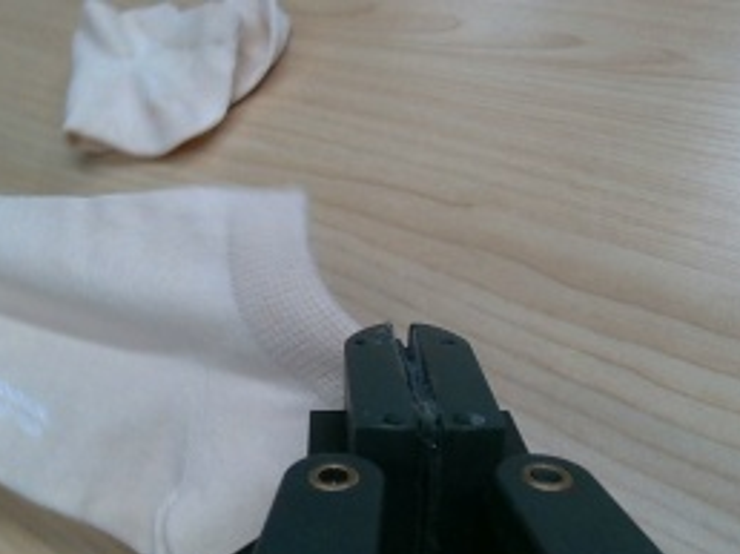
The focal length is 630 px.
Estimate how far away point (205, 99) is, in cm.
24.0
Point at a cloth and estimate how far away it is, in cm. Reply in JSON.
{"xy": [167, 61], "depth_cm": 25.5}
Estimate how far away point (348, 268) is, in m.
0.194
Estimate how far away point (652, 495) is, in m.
0.142
